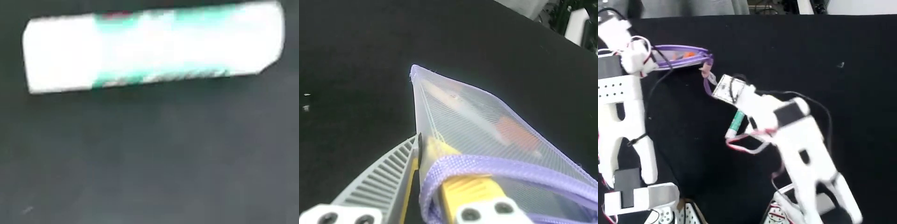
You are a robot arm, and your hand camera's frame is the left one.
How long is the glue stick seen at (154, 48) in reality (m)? 0.095 m end to end.
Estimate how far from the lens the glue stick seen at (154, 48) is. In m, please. I'd estimate 0.201 m.
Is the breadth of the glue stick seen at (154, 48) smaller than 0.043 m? Yes
